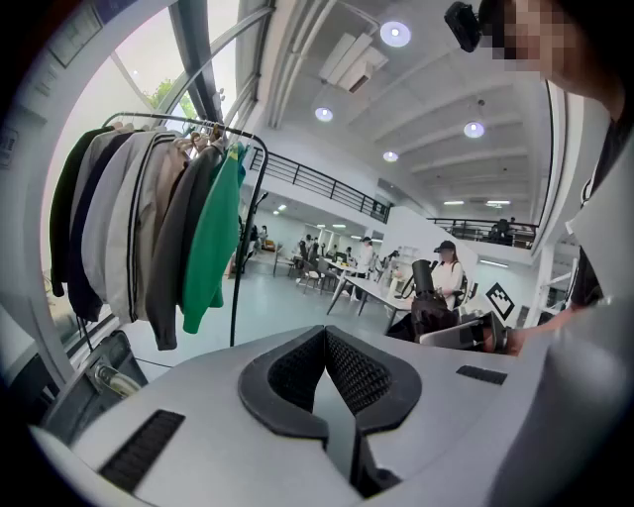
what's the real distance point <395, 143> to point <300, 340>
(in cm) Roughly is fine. About 651 cm apart.
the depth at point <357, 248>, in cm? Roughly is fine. About 612 cm.
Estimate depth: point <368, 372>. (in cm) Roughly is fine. It's about 6 cm away.
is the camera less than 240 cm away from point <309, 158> no
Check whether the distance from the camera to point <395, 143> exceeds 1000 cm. no
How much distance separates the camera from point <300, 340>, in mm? 84 mm or so.
